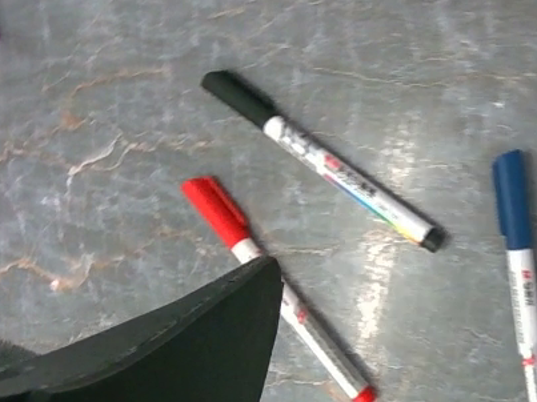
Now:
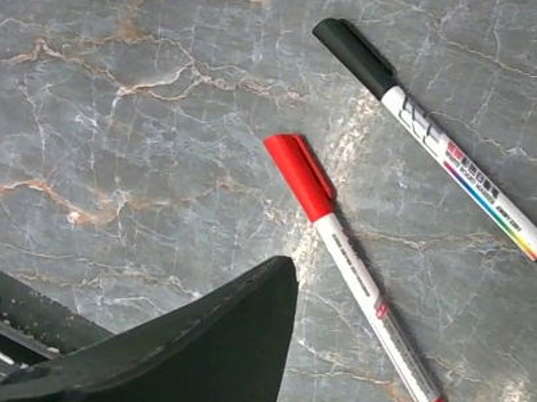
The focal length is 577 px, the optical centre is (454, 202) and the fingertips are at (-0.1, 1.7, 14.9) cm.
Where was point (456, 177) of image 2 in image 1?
[336, 185]
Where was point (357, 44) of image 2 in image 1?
[238, 88]
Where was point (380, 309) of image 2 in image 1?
[300, 315]
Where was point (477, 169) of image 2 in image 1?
[355, 174]
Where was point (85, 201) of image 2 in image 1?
[62, 270]
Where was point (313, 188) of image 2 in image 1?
[228, 220]
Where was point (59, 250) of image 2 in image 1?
[49, 316]
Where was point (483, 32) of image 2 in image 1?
[340, 53]
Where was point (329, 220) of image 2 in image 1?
[245, 245]
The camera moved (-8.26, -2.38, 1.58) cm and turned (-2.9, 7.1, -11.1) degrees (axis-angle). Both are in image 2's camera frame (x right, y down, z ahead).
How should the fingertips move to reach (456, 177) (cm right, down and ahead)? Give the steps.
In image 1: (336, 185)
Lens distortion: small
With the camera's turn undone = (336, 185) rotated by (2.9, -7.1, 11.1) degrees = (268, 124)
Disparity in x = 268 - 456 = -188 px
Pixels from centre = 268 - 454 = -186 px
Depth = (focal length · move right - pixels from centre · move ahead) / disparity = (577 · (-8.26) - (-186) · 1.58) / (-188) = (-4766.02 - (-293.88)) / (-188) = -4472.14 / (-188) = 23.8 cm
Right of the camera = (x - centre x) · depth / focal length = (456 - 454) · 23.8 / 577 = 0.1 cm
Down from the camera = (y - centre y) · depth / focal length = (177 - 202) · 23.8 / 577 = -1.0 cm
Offset = (right, down, depth) - fingertips = (0.1, -1.0, 23.8) - (-0.1, 1.7, 14.9) = (0.2, -2.7, 8.9) cm
Is that point where the fingertips would close? no
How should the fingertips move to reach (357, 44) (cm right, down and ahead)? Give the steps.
In image 1: (238, 88)
Lens distortion: small
With the camera's turn undone = (238, 88) rotated by (2.9, -7.1, 11.1) degrees = (180, 1)
Disparity in x = 180 - 357 = -177 px
Pixels from centre = 180 - 454 = -274 px
Depth = (focal length · move right - pixels from centre · move ahead) / disparity = (577 · (-8.26) - (-274) · 1.58) / (-177) = (-4766.02 - (-432.92)) / (-177) = -4333.1 / (-177) = 24.5 cm
Right of the camera = (x - centre x) · depth / focal length = (357 - 454) · 24.5 / 577 = -4.1 cm
Down from the camera = (y - centre y) · depth / focal length = (44 - 202) · 24.5 / 577 = -6.7 cm
Offset = (right, down, depth) - fingertips = (-4.1, -6.7, 24.5) - (-0.1, 1.7, 14.9) = (-4.0, -8.4, 9.6) cm
Is that point where the fingertips would close? no
